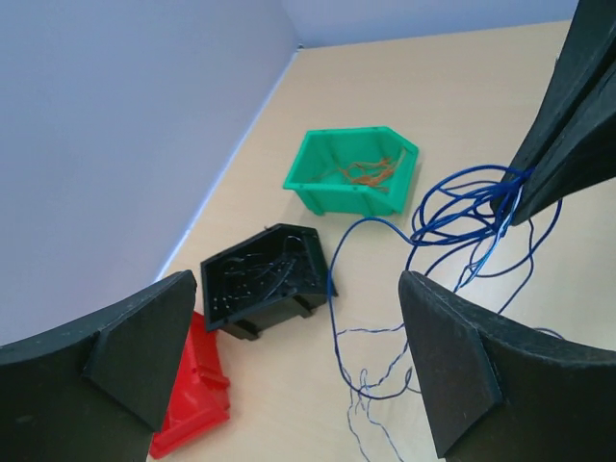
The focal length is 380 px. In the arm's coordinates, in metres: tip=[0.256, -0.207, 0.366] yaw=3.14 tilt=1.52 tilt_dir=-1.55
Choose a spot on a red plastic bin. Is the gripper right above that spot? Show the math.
Red plastic bin: at (197, 408)
Spot straight below the gripper: (437, 420)
Error right in the picture ≈ -0.282 m
Error up in the picture ≈ 0.026 m
Picture right, in the arm's axes = (cos(yaw), sin(yaw)) = (cos(3.14), sin(3.14)) = (-1.000, 0.002)
Picture up, in the arm's axes = (-sin(yaw), cos(yaw)) = (-0.002, -1.000)
Move = error right × picture right + error up × picture up = -0.282 × (-1.000, 0.002) + 0.026 × (-0.002, -1.000) = (0.282, -0.027) m
Target = tip + move = (0.256, -0.207) + (0.282, -0.027) = (0.538, -0.234) m
Length of the move = √(0.282² + (-0.027)²) = 0.283 m
Lined up (within 0.02 m)? 0.283 ≥ 0.02, so no
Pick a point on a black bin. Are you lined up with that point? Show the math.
Black bin: at (268, 279)
Spot straight below the gripper: (437, 420)
Error right in the picture ≈ -0.200 m
Error up in the picture ≈ 0.200 m
Picture right, in the arm's axes = (cos(yaw), sin(yaw)) = (cos(3.14), sin(3.14)) = (-1.000, 0.002)
Picture up, in the arm's axes = (-sin(yaw), cos(yaw)) = (-0.002, -1.000)
Move = error right × picture right + error up × picture up = -0.200 × (-1.000, 0.002) + 0.200 × (-0.002, -1.000) = (0.200, -0.200) m
Target = tip + move = (0.256, -0.207) + (0.200, -0.200) = (0.456, -0.407) m
Length of the move = √(0.200² + (-0.200)²) = 0.283 m
Lined up (within 0.02 m)? 0.283 ≥ 0.02, so no
